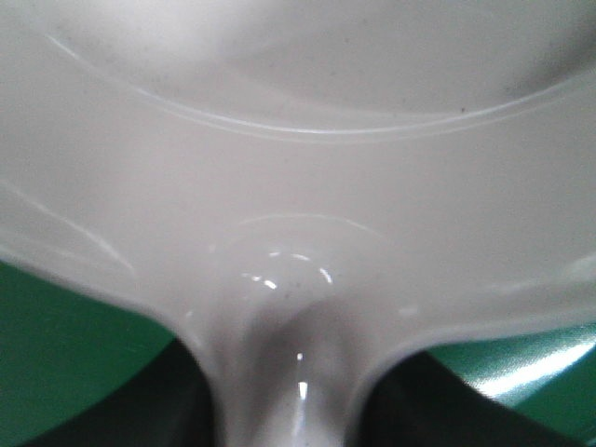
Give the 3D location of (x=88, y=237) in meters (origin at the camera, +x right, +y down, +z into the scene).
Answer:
(-0.045, 0.008, 0.107)

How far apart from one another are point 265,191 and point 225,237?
15mm

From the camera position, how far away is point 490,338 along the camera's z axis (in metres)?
0.131

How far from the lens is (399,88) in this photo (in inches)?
4.32

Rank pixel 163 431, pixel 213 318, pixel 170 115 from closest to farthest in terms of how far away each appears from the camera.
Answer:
pixel 163 431 < pixel 213 318 < pixel 170 115

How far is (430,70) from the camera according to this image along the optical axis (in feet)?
0.354

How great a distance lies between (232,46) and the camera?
11.1 centimetres

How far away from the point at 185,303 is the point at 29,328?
153 millimetres

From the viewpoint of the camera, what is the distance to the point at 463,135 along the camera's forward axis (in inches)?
4.29

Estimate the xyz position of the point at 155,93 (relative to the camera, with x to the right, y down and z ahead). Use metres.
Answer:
(-0.032, -0.028, 0.115)

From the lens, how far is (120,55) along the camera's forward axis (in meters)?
0.114

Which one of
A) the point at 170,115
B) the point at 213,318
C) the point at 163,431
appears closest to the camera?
the point at 163,431

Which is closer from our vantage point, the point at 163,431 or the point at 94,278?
the point at 163,431

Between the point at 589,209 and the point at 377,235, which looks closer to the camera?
the point at 377,235

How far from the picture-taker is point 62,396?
0.237 m

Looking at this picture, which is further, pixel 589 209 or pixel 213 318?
pixel 589 209

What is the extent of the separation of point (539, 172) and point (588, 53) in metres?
0.050

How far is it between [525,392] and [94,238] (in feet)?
0.600

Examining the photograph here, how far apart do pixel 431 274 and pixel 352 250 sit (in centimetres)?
1.7

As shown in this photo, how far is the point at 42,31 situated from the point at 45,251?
6.0 cm

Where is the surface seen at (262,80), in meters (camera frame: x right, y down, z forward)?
(-0.005, -0.030, 0.112)

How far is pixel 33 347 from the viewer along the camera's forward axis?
219 millimetres

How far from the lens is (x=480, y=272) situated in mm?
98
